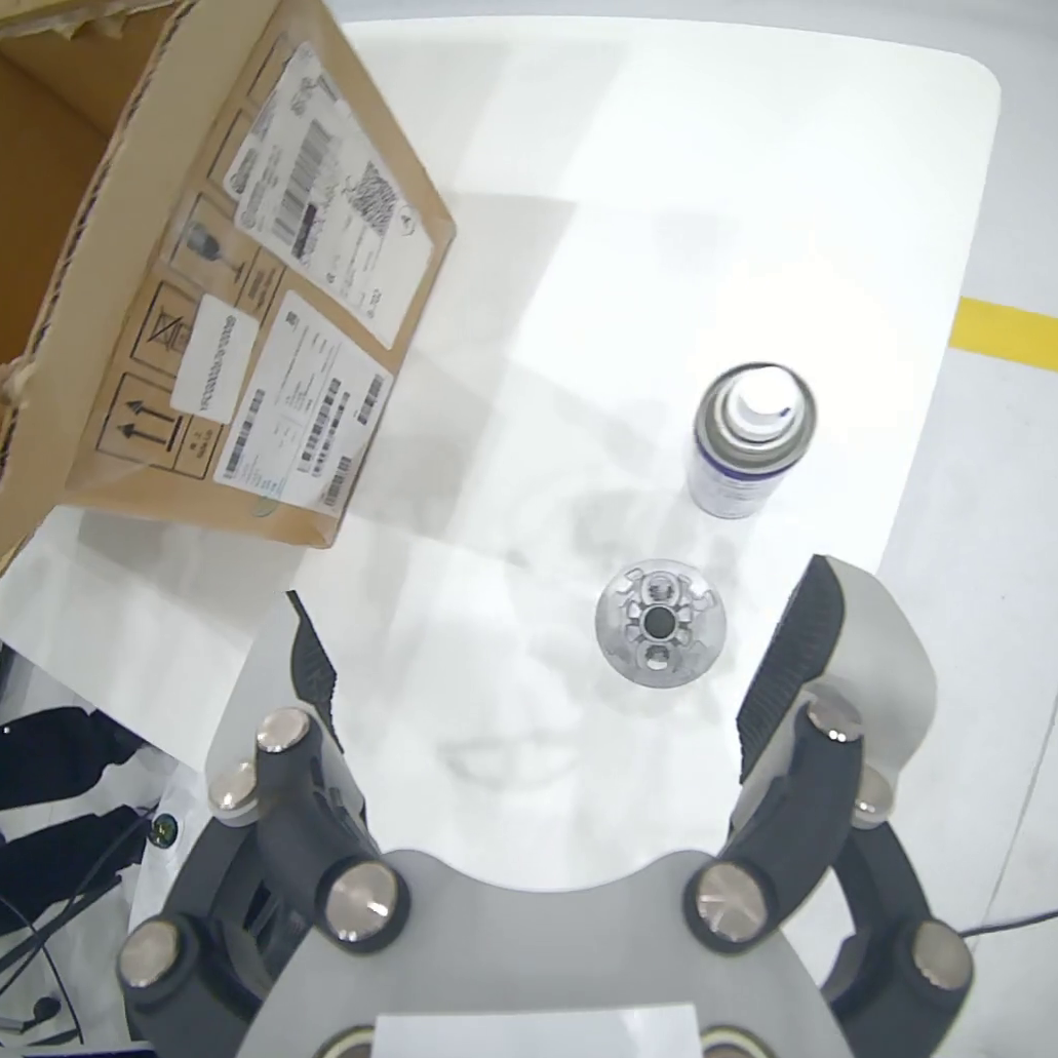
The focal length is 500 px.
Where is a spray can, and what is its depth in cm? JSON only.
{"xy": [755, 419], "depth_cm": 16.7}
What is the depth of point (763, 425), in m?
0.17
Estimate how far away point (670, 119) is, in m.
0.30
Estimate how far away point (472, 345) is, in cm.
32.1
